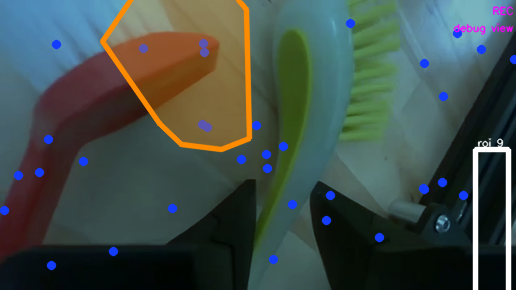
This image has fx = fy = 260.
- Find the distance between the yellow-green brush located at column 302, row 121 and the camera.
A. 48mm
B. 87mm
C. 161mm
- B
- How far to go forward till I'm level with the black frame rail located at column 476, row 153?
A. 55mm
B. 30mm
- A
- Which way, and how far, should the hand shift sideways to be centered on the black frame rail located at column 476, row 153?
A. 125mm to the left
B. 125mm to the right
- B
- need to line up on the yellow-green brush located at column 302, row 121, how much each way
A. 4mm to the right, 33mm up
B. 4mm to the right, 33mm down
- A
